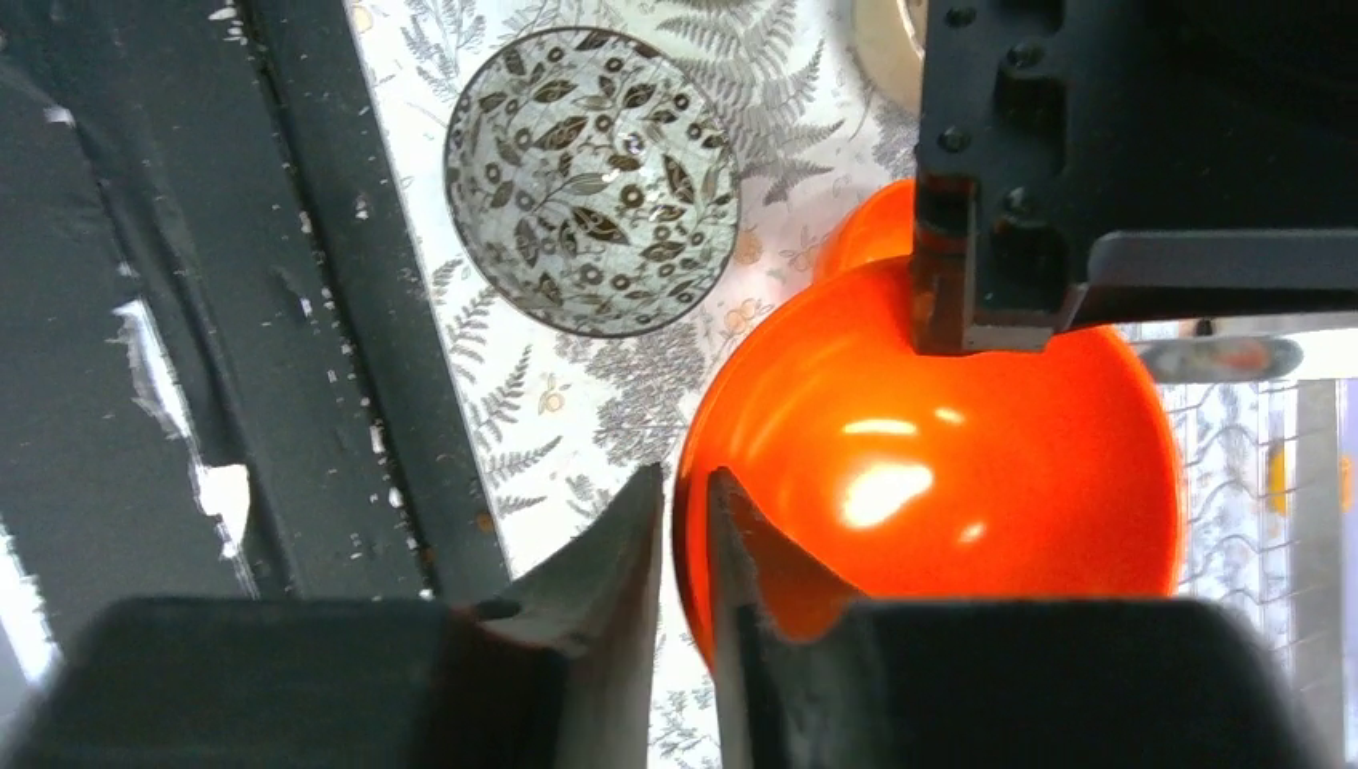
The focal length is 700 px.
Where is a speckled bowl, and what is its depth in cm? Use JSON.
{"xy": [591, 185], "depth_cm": 30.8}
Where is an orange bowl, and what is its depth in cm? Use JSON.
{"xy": [964, 476], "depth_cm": 17.7}
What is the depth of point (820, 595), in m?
0.078
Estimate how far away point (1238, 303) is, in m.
0.114
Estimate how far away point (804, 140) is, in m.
0.367
